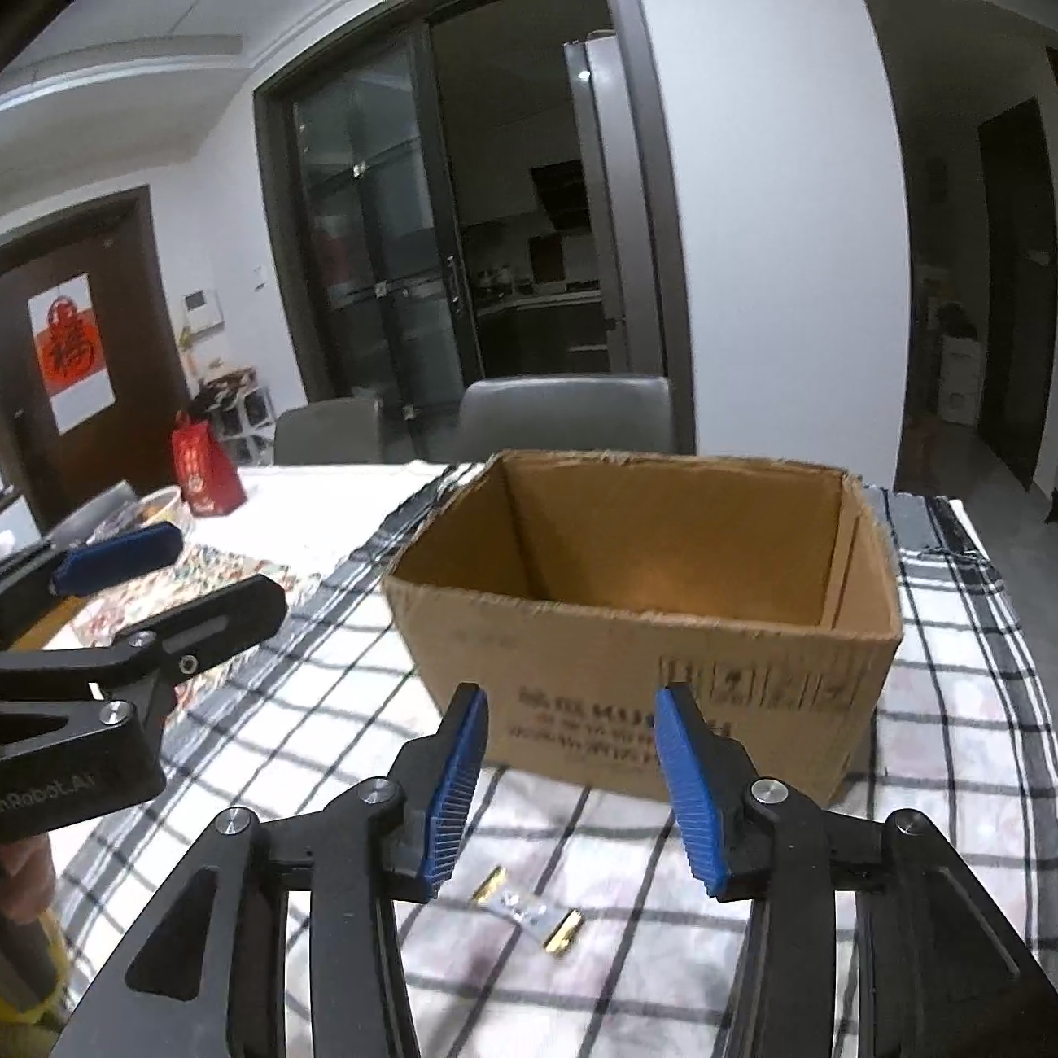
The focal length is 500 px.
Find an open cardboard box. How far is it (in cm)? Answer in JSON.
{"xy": [644, 643], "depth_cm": 19.1}
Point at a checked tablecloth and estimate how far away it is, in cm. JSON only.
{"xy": [962, 699], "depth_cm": 27.5}
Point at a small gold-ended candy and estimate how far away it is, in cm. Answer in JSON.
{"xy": [526, 907], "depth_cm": 21.6}
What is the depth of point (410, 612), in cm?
23.2
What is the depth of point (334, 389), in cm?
191.7
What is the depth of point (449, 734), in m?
0.098
